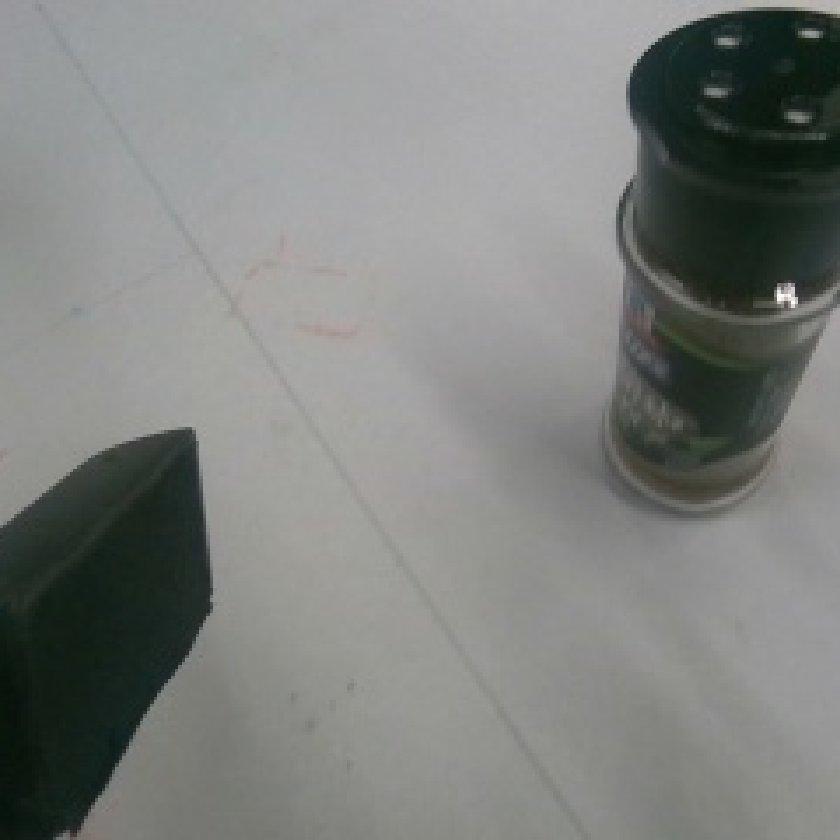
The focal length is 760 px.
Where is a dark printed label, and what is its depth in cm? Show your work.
Pixel: (701, 404)
Edges: (621, 367), (777, 419)
Size in pixels = √((777 - 621)² + (419 - 367)²) = 164 px
Actual size ≈ 3.3 cm
Distance = focal length × actual size / size in pixels = 760 × 3.3 / 164 = 15.3 cm
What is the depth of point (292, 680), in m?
0.173
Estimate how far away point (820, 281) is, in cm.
12.0
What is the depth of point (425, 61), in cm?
29.2
